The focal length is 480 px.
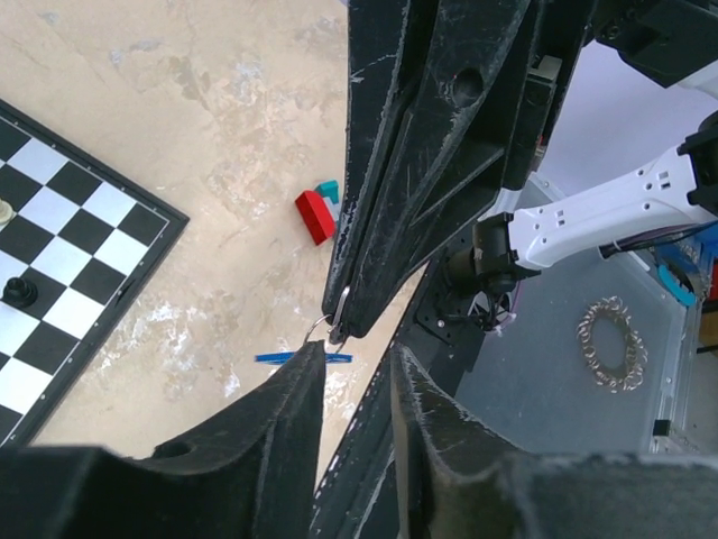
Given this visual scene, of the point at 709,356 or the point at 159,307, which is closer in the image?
the point at 159,307

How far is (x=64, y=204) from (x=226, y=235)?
15.8cm

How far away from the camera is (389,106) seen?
5.28 inches

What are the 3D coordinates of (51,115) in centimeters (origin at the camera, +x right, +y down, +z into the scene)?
(-31.5, -15.8, 50.6)

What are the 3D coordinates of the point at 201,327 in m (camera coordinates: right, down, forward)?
(-0.166, 0.061, 0.517)

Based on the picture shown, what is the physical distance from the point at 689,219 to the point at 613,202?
70 millimetres

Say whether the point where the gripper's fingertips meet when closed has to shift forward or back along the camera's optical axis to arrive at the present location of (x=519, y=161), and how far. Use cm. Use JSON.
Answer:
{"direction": "forward", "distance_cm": 1.9}

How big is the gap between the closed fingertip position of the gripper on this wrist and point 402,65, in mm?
84

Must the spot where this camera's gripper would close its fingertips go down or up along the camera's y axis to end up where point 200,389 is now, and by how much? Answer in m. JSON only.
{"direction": "down", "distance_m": 0.097}

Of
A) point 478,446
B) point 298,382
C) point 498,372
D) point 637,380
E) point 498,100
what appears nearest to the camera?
point 478,446

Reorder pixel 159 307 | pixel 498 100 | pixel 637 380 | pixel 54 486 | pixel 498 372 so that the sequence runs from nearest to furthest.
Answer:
pixel 54 486
pixel 498 100
pixel 159 307
pixel 498 372
pixel 637 380

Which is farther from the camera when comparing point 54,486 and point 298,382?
point 298,382

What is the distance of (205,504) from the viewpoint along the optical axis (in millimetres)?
49

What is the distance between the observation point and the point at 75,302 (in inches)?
17.81

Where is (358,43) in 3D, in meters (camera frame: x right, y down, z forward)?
(0.000, -0.062, 0.133)

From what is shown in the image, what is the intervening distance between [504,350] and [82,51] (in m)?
0.64

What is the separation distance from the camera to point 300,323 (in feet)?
1.86

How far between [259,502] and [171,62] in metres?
0.62

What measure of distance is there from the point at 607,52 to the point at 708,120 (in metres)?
0.30

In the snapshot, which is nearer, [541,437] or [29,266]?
[29,266]

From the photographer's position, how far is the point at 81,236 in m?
0.47

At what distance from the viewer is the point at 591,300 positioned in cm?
80.9

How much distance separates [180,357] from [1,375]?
145 mm

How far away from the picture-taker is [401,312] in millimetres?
635

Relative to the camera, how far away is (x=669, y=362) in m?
0.87

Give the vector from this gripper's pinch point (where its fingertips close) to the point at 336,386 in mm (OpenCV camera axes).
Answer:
(-26, 112, 420)

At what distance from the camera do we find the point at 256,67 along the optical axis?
63.6cm
